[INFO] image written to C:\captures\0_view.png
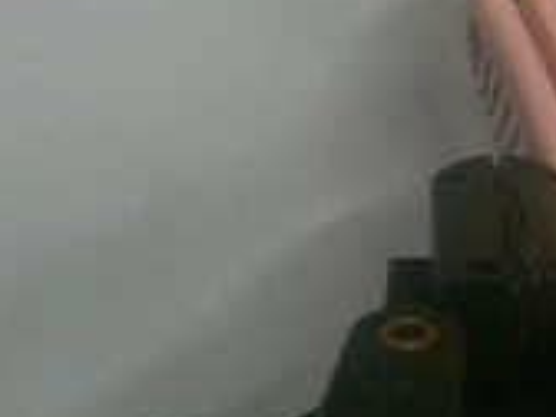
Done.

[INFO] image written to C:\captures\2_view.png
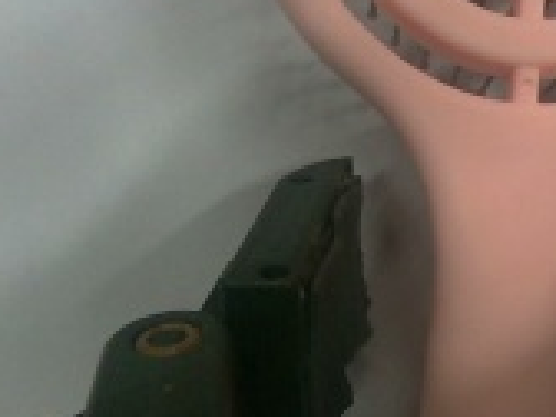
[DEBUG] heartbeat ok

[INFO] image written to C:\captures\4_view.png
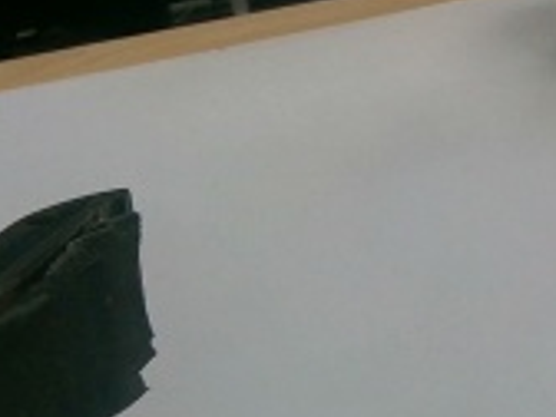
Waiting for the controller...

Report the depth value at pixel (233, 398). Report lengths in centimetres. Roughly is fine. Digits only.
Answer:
22
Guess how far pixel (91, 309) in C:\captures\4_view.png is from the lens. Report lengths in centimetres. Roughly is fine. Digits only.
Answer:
8
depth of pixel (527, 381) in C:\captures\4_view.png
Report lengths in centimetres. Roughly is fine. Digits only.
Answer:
20
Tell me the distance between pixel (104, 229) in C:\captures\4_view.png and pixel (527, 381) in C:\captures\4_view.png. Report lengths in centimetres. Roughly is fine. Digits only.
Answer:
16
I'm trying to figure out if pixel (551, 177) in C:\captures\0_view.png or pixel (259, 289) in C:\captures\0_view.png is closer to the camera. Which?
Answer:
pixel (551, 177) in C:\captures\0_view.png
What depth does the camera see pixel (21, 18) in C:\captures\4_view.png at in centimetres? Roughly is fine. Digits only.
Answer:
189
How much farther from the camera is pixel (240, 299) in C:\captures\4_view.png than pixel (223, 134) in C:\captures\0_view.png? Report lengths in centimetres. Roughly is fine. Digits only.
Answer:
11
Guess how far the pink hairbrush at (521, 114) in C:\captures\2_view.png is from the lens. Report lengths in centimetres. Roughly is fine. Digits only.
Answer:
7
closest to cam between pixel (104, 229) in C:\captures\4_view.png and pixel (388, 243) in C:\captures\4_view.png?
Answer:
pixel (104, 229) in C:\captures\4_view.png
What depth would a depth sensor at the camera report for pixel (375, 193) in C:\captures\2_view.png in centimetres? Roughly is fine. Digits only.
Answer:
11
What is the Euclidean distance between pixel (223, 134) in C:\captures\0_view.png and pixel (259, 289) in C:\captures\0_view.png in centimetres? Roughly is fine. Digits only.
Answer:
3
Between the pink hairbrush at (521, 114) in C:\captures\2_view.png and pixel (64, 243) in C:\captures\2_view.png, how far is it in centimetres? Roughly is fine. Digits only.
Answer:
7
